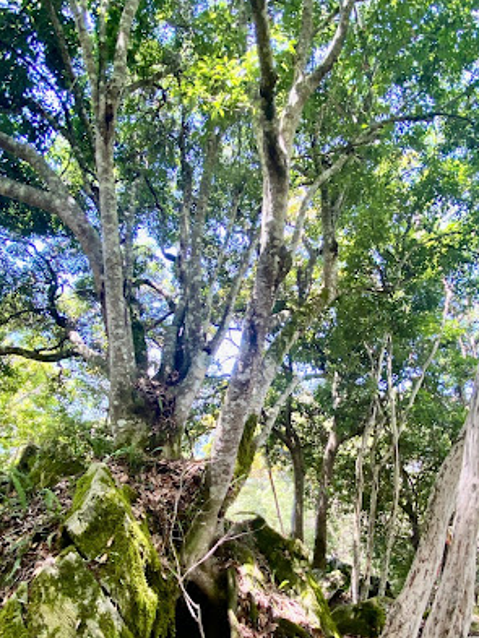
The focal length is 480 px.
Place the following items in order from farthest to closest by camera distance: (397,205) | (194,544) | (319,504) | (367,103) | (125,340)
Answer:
(319,504) > (397,205) > (367,103) > (125,340) > (194,544)

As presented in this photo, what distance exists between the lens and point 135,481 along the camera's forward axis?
4.95 meters

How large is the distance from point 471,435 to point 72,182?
9.08m

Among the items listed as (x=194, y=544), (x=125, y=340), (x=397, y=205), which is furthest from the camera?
(x=397, y=205)

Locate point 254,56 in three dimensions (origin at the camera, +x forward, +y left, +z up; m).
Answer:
(5.66, -0.20, 2.78)

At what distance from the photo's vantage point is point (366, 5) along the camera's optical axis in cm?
815

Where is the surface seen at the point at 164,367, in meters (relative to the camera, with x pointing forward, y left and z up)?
(7.01, 1.06, -0.75)

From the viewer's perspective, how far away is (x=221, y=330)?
7515 millimetres

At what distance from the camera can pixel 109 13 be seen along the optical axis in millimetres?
8012

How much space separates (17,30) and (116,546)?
778 cm

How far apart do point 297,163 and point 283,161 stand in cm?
448

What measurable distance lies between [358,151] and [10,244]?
7160mm

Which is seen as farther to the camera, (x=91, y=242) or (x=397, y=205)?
(x=397, y=205)

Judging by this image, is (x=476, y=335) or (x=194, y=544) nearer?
(x=194, y=544)

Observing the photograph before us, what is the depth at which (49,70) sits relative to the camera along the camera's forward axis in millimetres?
8411

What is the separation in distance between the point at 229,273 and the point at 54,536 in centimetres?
827

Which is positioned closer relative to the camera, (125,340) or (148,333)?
(125,340)

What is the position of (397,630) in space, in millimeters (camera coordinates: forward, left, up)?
(4644, -1724, -3419)

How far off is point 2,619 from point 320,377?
9.62 m

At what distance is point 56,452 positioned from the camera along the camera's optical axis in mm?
5435

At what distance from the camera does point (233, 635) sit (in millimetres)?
4007

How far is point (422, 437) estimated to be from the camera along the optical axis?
1202cm

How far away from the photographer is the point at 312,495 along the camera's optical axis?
66.0ft
